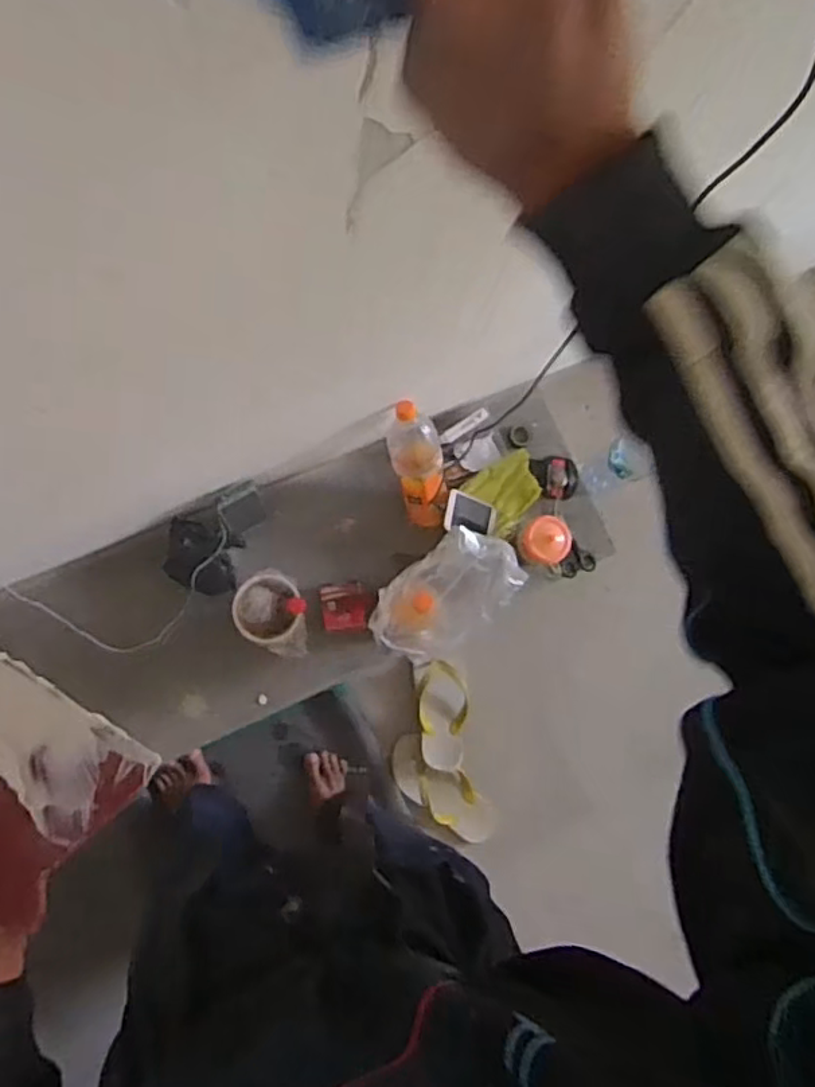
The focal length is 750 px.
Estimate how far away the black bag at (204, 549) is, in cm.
122.8
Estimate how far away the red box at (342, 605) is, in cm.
130.2
